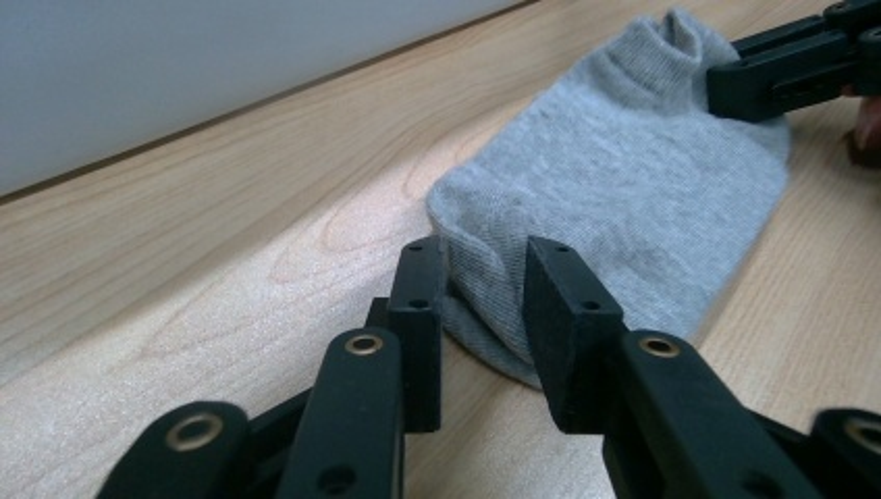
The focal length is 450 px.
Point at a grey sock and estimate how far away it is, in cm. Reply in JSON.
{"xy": [620, 173], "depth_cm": 13.6}
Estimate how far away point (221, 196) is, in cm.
12.2
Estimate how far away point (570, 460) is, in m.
0.100
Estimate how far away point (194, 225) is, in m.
0.115
